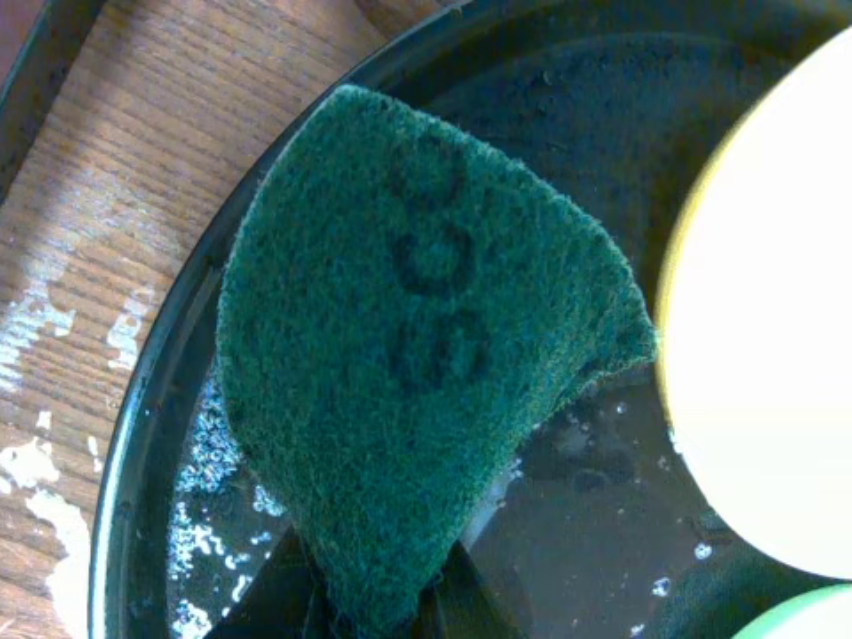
(1) The green sponge at (432, 302): does the gripper go up or down in its camera picture to point straight at it?
Solution: up
(2) How much do the fingers need to go left or right to get in line with the green sponge at (432, 302) in mm?
Solution: right: 9
